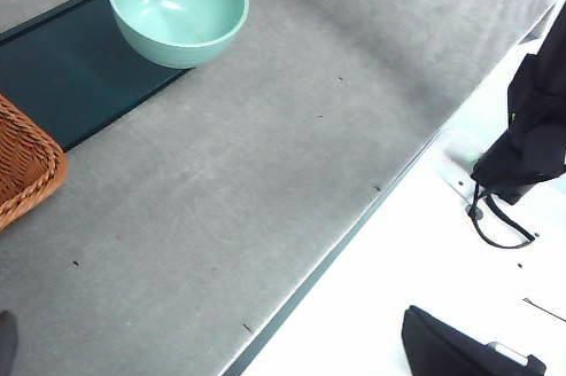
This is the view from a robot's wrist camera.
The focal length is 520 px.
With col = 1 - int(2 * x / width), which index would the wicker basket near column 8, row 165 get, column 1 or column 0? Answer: column 1
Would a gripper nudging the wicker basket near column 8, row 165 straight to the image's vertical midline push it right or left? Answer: right
